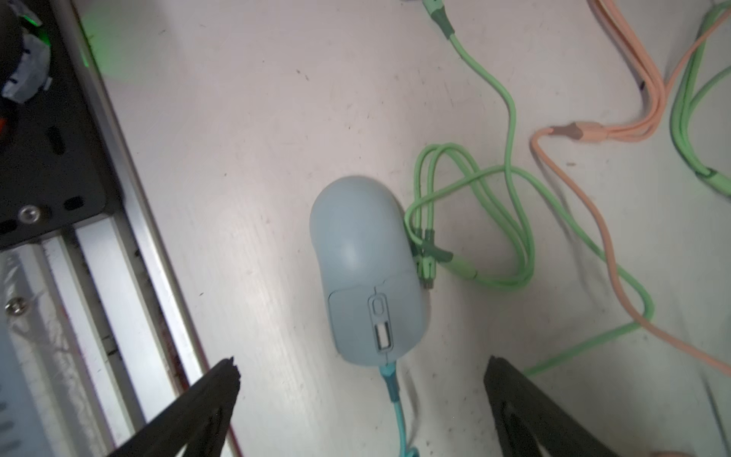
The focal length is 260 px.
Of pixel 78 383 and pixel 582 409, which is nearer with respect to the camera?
pixel 78 383

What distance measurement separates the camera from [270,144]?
0.556 ft

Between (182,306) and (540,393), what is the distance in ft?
0.616

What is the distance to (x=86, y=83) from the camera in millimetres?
157

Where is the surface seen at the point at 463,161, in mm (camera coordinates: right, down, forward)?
(71, -42, 182)

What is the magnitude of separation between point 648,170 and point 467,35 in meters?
0.174

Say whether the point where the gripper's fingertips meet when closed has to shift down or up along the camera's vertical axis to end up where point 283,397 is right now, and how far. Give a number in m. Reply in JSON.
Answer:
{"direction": "down", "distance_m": 0.053}

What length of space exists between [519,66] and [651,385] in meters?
0.248

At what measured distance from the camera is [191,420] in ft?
0.232

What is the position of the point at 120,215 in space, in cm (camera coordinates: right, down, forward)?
(-15.1, -0.6, 15.8)

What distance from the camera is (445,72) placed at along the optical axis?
0.602 feet

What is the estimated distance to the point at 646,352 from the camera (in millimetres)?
196

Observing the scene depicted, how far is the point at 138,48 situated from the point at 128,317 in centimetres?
15.7

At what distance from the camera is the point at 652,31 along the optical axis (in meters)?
0.206

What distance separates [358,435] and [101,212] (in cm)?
20.3

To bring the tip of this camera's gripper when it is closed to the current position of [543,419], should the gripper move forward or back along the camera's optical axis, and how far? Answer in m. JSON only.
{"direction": "back", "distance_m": 0.027}

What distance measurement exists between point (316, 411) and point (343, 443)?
0.027 m

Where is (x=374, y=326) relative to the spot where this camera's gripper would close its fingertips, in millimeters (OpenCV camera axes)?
(5, 2, 48)

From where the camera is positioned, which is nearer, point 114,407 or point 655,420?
point 114,407

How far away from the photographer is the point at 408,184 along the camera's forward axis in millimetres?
178

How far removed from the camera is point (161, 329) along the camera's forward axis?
15.9 centimetres

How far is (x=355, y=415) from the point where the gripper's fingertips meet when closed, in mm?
101

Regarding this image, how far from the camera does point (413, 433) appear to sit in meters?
0.174

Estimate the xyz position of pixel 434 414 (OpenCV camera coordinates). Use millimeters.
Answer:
(49, 121, 176)

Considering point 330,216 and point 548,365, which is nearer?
point 330,216
